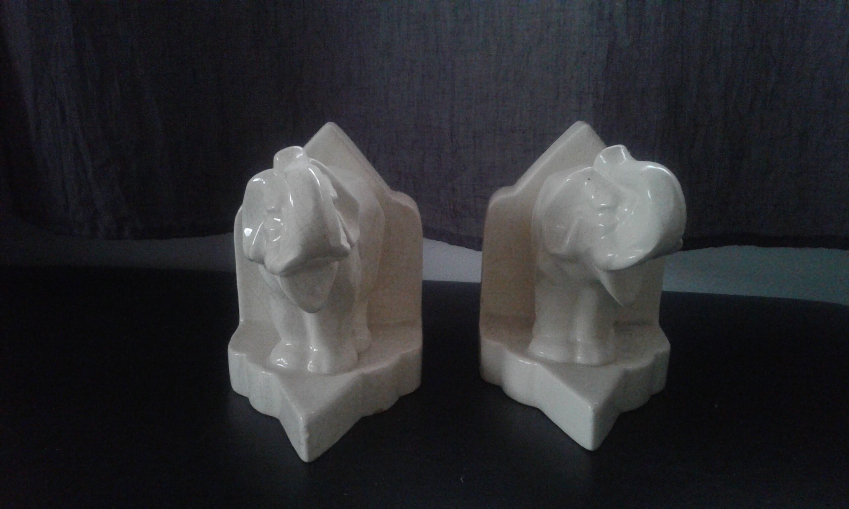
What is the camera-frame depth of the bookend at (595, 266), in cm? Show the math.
Edge pixels: (595, 132), (560, 429)
True size across the view ≈ 17.0 cm
Apparent size = sqrt((595 - 560)^2 + (429 - 132)^2) = 299 px
Focal length ≈ 710 px
Depth = focal length * true size / apparent size = 710 * 17.0 / 299 = 40.4 cm
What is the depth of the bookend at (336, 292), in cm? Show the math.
Edge pixels: (325, 125), (325, 450)
True size across the view ≈ 18.0 cm
Apparent size = 450 - 125 = 325 px
Depth = focal length * true size / apparent size = 710 * 18.0 / 325 = 39.3 cm
